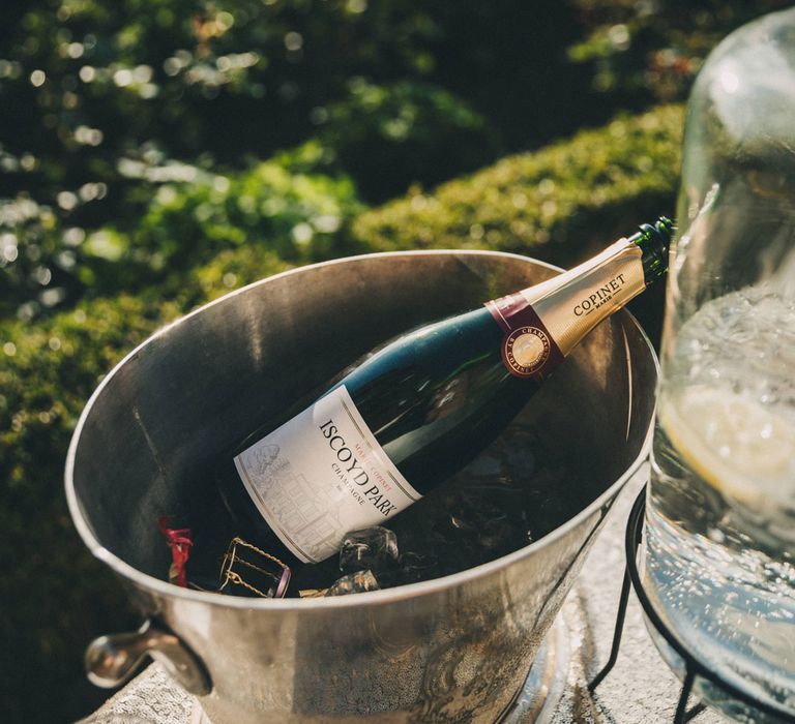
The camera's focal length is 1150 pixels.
- the champagne bottle near 420,408 width estimate: 9 cm.
- depth at the ice cube near 369,550: 63 cm.
- required jaw opening for the ice cube near 369,550: 3 cm.
- depth of the champagne bottle near 420,408: 73 cm.
- the champagne bottle near 420,408 length: 32 cm.
- the ice cube near 369,550 to the champagne bottle near 420,408 dist: 13 cm.
